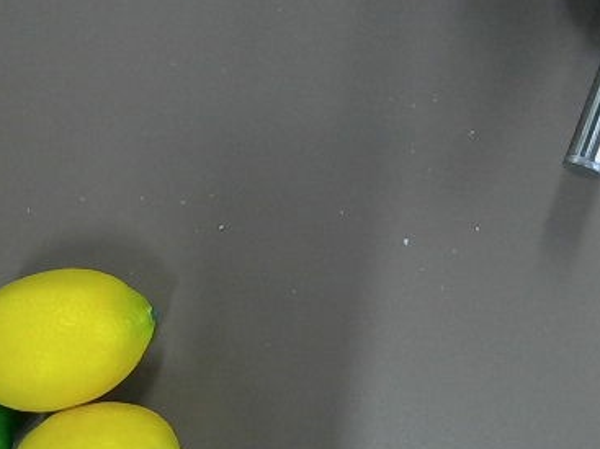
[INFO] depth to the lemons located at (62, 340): 0.36 metres.
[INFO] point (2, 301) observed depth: 0.37 metres.
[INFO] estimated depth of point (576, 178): 0.37 metres.
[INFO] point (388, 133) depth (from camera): 0.39 metres.
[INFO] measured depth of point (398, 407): 0.38 metres.
